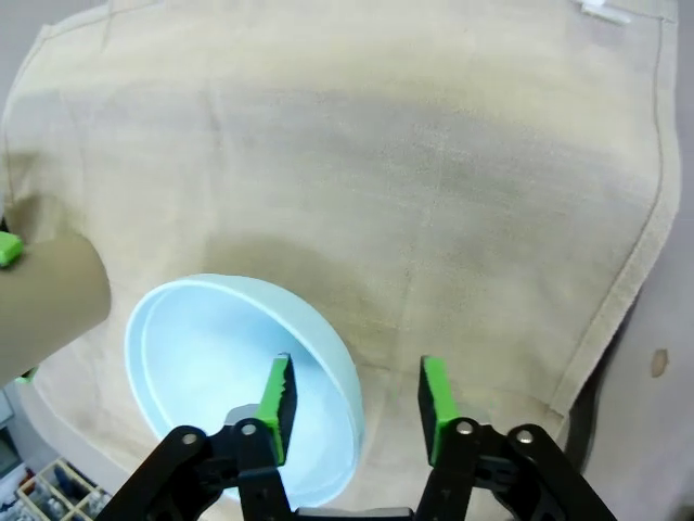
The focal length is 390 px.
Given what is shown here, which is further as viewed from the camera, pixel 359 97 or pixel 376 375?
pixel 376 375

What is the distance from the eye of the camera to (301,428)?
0.161m

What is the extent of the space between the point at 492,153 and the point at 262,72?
0.100m

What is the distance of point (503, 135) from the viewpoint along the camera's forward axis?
0.127 m

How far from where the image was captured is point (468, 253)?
146 millimetres

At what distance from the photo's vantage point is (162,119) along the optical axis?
17.3cm

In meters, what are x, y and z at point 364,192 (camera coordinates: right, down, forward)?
(0.007, -0.030, 0.153)

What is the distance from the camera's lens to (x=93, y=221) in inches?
8.43

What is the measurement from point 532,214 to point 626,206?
35mm

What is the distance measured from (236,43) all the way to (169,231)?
0.102 metres

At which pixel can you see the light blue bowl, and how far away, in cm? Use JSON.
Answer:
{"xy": [207, 347], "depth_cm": 17.1}

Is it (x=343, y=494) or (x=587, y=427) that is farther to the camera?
(x=343, y=494)

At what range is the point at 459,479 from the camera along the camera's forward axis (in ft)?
0.275

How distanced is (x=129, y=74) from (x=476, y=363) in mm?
225

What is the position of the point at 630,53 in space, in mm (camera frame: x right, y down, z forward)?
(112, -85, 111)

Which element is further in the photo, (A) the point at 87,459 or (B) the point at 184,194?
(A) the point at 87,459

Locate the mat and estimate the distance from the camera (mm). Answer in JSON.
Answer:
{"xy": [434, 163], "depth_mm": 140}

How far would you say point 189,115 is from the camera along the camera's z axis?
0.547 ft

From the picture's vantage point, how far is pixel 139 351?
0.161m
